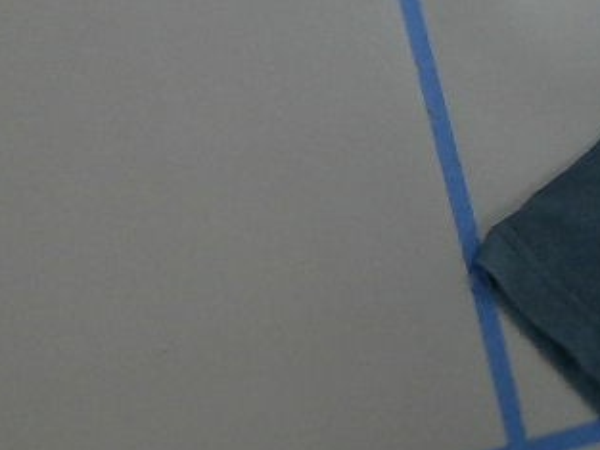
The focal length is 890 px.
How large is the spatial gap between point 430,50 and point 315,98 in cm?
6.3

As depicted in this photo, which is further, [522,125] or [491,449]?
[522,125]

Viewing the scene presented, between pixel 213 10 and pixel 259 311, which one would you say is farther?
pixel 213 10

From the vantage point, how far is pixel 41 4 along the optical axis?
0.417 metres

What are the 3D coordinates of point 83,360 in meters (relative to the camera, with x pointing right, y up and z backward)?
(-0.088, -0.056, -0.381)

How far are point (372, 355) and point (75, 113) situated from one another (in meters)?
0.167

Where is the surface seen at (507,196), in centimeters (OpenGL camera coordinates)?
(9.8, 1.4, -41.7)

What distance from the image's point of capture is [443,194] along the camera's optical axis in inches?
16.32

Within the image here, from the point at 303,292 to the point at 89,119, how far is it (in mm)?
120

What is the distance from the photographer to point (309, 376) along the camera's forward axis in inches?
15.27

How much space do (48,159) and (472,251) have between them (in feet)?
0.627

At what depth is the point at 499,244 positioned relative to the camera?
0.405 m

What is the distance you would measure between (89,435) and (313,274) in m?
0.114

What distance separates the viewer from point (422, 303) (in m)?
0.401

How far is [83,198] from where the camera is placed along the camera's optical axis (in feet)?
1.303

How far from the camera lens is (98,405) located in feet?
1.237

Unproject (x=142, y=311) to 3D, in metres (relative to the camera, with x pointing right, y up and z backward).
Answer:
(-0.066, -0.037, -0.388)

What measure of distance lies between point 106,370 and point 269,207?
0.321 ft

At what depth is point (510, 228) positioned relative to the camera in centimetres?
40.7

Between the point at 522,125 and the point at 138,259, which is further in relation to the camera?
the point at 522,125

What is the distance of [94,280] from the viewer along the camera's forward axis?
0.389 metres
